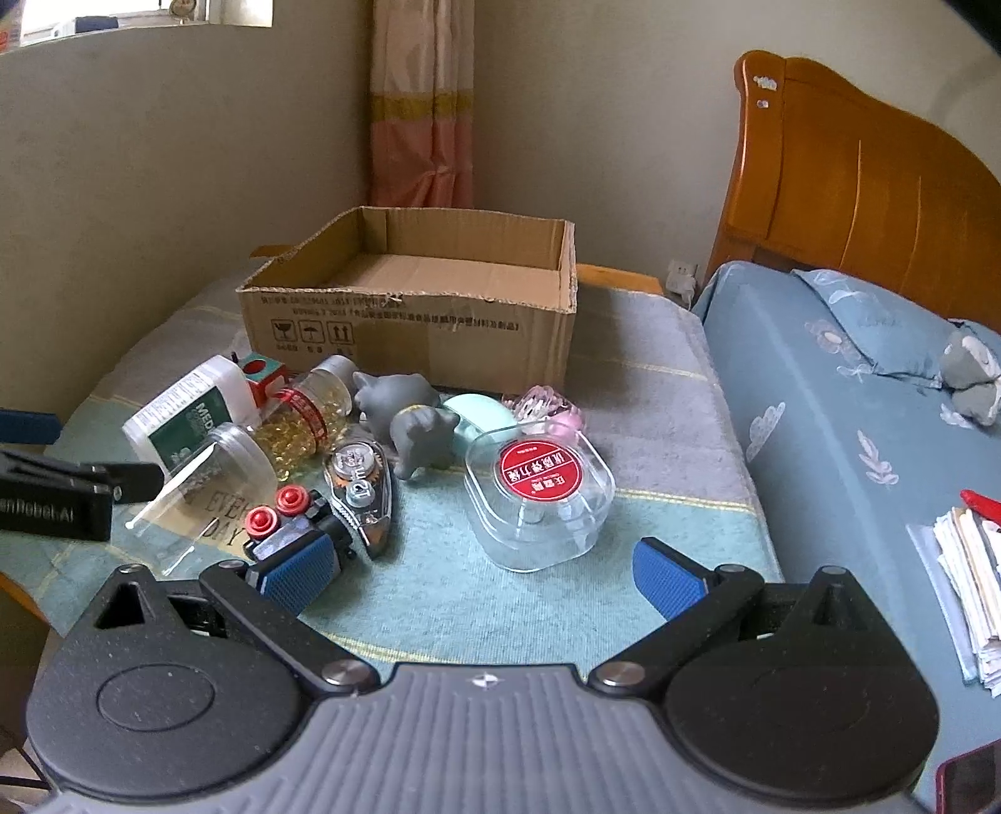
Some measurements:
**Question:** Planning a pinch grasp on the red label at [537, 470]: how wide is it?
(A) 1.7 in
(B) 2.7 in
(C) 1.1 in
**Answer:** (A) 1.7 in

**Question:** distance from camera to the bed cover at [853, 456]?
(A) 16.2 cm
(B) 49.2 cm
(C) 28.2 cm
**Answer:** (B) 49.2 cm

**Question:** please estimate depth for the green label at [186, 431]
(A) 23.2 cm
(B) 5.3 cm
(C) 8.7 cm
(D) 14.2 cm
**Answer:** (A) 23.2 cm

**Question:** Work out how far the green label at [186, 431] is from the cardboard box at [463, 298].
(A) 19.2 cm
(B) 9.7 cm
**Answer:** (A) 19.2 cm

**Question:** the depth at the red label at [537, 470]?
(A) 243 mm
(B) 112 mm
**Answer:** (A) 243 mm

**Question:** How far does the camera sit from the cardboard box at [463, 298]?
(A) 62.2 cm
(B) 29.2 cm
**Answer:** (B) 29.2 cm

